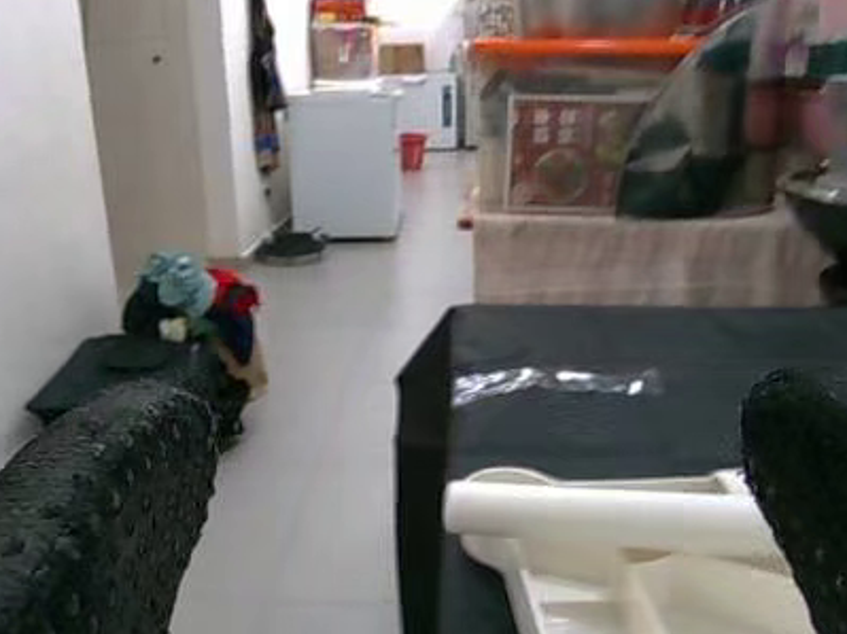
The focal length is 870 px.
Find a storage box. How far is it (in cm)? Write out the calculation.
Pixel: (589, 90)
Edge pixels: (580, 42), (582, 211)
Size in pixels = sqrt((582 - 580)^2 + (211 - 42)^2) = 169 px
True size ≈ 24.9 cm
Depth = focal length * true size / size in pixels = 870 * 24.9 / 169 = 128.2 cm
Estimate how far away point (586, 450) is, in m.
0.553
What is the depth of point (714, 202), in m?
1.315
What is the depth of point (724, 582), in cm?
38.0
